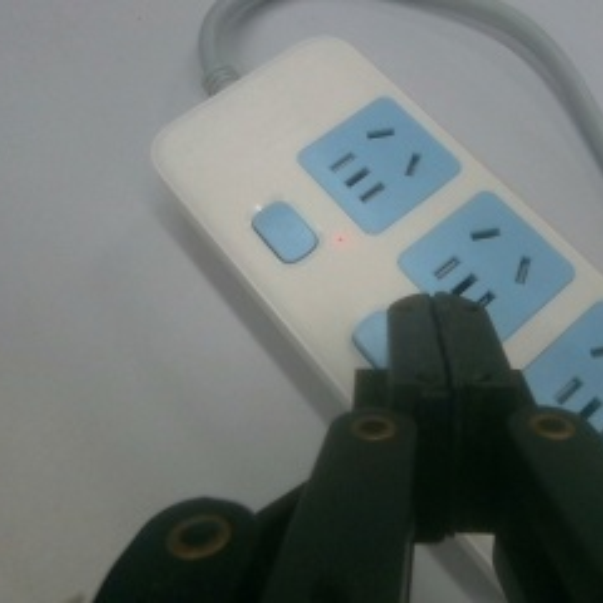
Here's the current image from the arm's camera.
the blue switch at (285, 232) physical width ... 1.1 cm
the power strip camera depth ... 14.6 cm
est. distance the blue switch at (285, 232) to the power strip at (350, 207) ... 1.9 cm
